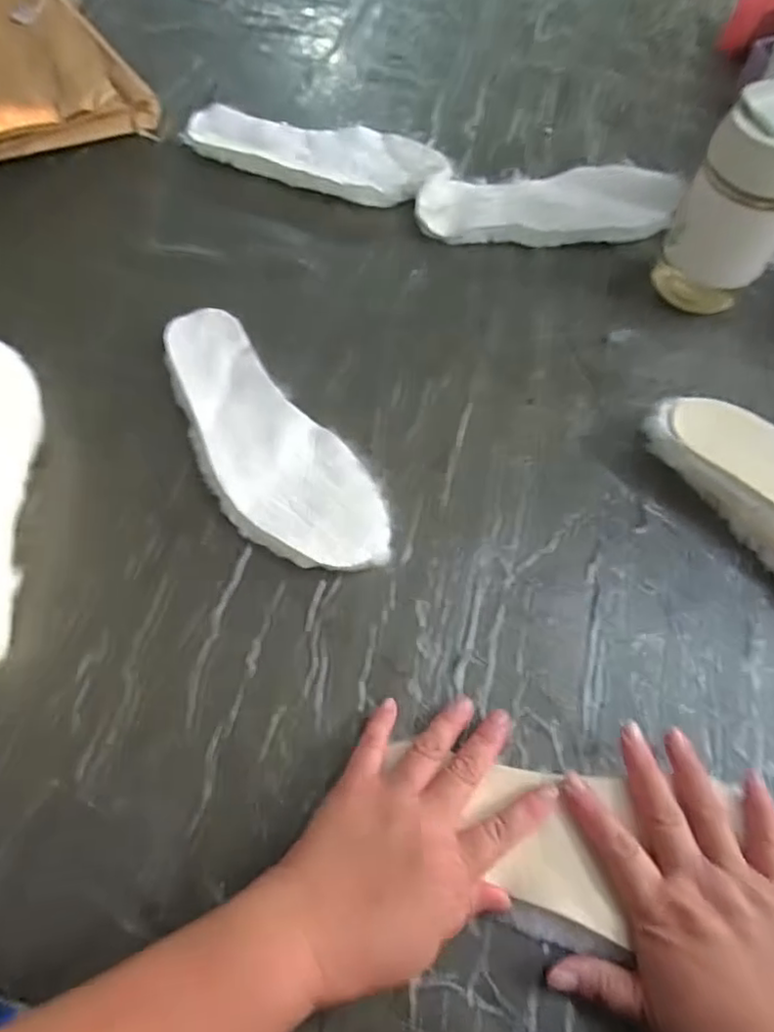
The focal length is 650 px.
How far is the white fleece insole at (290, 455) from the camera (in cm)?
48.8
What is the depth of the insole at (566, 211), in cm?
60.6
